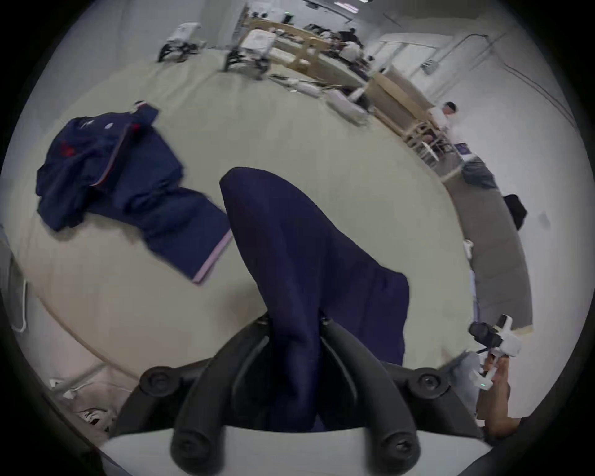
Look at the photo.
For point (189, 233) versus point (278, 173), closer to the camera is point (189, 233).
Measured from the camera, point (419, 254) is 39.3 centimeters away.
The distance between the lens and point (395, 147) is 66.0 centimeters.
The z-distance from the camera to point (348, 225) is 30.7 centimeters.
From the viewpoint of this photo, point (384, 334) is 25.3 centimeters away.
